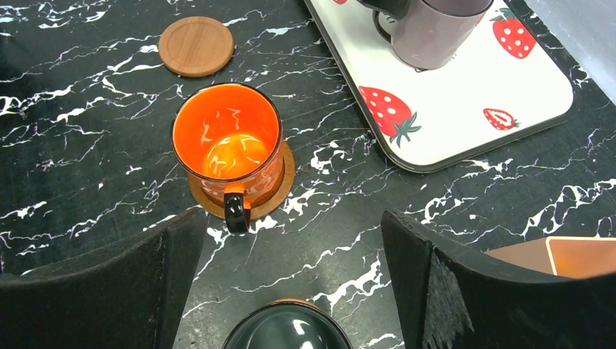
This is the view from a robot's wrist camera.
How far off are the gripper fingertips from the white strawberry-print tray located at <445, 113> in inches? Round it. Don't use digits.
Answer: Twelve inches
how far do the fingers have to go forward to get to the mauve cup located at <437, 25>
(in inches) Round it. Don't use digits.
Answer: Ten inches
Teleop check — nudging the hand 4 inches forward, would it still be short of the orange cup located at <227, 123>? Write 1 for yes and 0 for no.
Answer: 1
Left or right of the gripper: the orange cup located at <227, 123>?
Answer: Left
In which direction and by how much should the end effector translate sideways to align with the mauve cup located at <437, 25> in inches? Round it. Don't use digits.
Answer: Right: six inches
